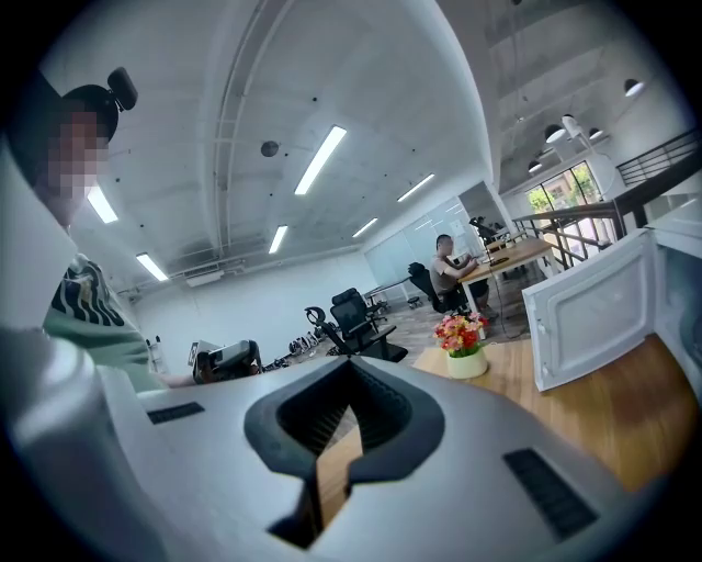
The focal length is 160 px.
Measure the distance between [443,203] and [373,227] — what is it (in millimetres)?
2740

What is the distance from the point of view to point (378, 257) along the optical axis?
21.305 ft

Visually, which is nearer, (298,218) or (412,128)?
(412,128)

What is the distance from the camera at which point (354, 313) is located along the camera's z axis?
8.664 ft

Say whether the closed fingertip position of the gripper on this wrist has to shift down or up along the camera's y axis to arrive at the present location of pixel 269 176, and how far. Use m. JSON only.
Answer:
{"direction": "up", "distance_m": 1.994}

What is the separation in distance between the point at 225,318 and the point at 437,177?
24.299 ft

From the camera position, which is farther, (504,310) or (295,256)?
(295,256)

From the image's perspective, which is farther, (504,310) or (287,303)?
(287,303)

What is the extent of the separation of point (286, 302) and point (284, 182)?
332.3 cm

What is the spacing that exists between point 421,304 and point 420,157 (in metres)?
4.16

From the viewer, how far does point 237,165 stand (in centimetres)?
206.3

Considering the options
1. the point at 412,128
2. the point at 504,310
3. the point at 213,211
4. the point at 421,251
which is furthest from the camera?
the point at 421,251

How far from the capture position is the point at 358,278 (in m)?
6.48

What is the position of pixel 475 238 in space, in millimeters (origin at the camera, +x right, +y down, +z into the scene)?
(3580, -1164, 4121)

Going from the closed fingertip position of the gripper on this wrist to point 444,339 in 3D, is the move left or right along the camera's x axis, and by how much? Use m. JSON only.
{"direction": "right", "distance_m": 0.267}

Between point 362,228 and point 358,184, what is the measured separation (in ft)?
5.92

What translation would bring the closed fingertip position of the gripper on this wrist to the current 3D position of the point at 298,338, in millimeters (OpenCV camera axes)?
(-1588, 1726, 4508)

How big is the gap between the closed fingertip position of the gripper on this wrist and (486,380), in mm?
510

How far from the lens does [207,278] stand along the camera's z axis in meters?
3.33

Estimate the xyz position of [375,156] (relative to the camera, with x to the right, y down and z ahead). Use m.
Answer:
(0.541, -2.892, 3.381)

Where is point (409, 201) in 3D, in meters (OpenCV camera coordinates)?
(1.949, -2.646, 5.211)

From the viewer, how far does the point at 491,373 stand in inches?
13.99

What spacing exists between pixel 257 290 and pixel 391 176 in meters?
5.28

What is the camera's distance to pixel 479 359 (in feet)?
1.26

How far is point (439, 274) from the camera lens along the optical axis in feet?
6.24

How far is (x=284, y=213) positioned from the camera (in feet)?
13.39

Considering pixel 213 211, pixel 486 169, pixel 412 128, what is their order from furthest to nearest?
1. pixel 486 169
2. pixel 412 128
3. pixel 213 211
